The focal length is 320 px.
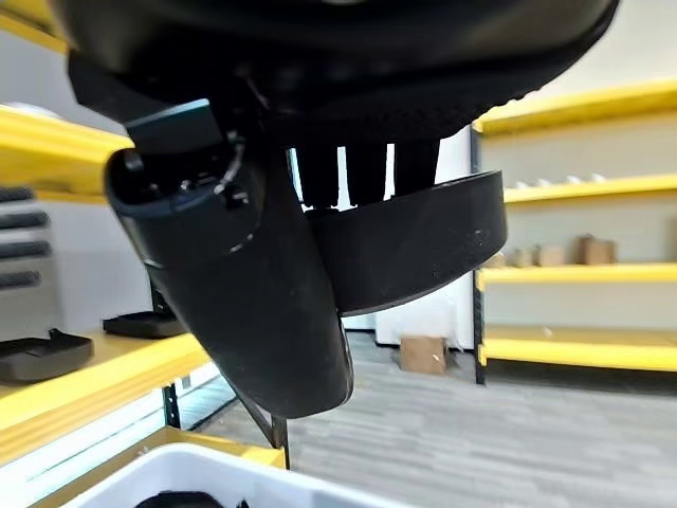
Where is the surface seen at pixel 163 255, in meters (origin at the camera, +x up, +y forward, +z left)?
(0.001, 0.062, 0.034)

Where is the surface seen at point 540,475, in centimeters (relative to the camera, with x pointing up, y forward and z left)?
(-62.7, 92.6, -59.0)

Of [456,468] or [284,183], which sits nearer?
[284,183]

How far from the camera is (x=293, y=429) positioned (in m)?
1.163

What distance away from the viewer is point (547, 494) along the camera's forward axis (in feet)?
2.843

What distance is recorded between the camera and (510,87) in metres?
0.064

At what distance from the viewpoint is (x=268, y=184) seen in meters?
0.067

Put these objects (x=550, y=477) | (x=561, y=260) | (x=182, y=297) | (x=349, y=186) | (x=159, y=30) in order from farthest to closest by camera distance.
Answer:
(x=561, y=260) > (x=550, y=477) > (x=349, y=186) > (x=182, y=297) > (x=159, y=30)

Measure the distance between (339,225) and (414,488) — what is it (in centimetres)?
107.3

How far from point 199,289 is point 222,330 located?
1.2cm

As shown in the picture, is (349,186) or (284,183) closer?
(284,183)

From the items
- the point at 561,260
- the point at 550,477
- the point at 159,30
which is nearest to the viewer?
the point at 159,30

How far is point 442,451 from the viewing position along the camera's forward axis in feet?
3.401

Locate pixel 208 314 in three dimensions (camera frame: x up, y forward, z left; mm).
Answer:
(-12, 70, 29)

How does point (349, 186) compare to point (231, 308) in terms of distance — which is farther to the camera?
point (349, 186)

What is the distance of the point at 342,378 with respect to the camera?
9.4 cm

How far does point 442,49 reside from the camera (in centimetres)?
5.4

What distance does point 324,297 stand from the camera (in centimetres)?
8.1

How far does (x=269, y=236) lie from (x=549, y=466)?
4.158ft

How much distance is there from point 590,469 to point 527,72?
1.302 metres

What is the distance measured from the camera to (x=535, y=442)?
3.458ft

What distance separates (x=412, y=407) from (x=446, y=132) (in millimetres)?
1384
